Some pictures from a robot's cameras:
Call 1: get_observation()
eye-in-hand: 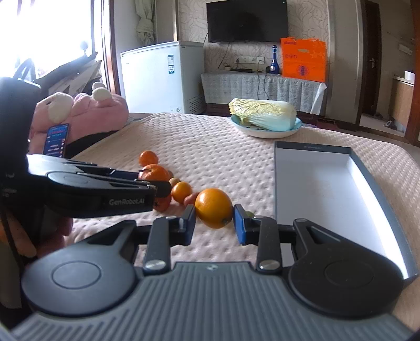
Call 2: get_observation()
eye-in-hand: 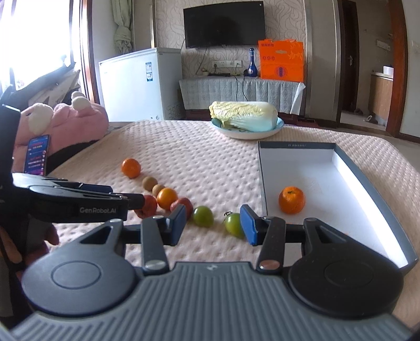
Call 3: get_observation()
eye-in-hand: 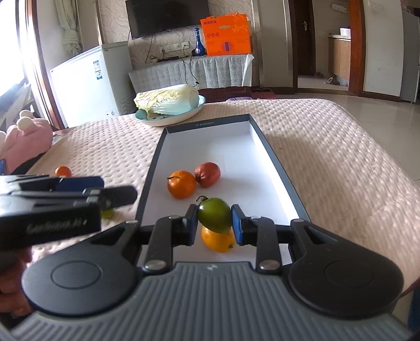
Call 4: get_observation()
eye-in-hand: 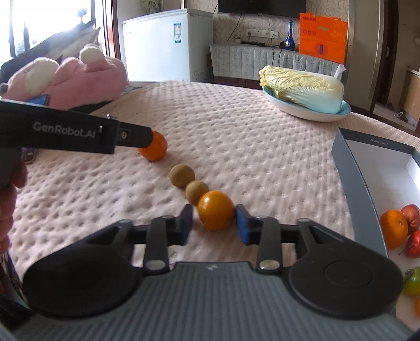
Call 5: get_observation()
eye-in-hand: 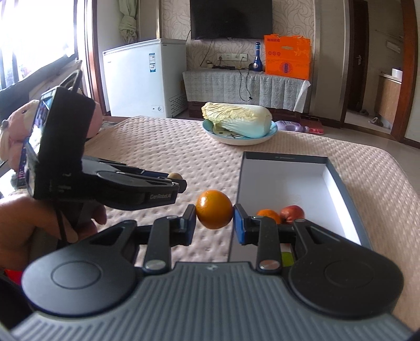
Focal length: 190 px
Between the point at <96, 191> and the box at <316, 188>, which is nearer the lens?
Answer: point at <96, 191>
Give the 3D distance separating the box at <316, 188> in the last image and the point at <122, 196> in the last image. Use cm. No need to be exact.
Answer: 32
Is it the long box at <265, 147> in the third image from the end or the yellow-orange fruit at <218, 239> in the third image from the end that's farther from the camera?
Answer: long box
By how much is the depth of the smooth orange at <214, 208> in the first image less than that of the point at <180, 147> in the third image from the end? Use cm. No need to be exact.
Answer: 24
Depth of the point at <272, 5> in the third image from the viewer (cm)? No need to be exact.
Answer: 149
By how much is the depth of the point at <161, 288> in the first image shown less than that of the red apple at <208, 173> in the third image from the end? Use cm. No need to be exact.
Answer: 22
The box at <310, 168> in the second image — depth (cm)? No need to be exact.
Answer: 35
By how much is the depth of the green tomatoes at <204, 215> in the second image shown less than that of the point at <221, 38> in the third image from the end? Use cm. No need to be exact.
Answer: 123
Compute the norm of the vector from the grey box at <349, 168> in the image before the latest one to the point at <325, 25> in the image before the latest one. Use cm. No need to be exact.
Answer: 156
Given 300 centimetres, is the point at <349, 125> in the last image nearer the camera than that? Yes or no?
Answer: Yes.
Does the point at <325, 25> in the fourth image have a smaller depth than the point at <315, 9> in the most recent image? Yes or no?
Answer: Yes.
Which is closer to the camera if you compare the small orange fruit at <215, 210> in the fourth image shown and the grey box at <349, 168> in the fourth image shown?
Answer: small orange fruit
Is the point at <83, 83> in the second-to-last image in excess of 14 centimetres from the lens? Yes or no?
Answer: Yes.
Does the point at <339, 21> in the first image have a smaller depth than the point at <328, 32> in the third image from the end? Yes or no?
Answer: Yes.
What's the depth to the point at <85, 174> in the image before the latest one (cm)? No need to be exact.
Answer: 22
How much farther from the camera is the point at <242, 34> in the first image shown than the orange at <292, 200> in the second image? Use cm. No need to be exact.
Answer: 156
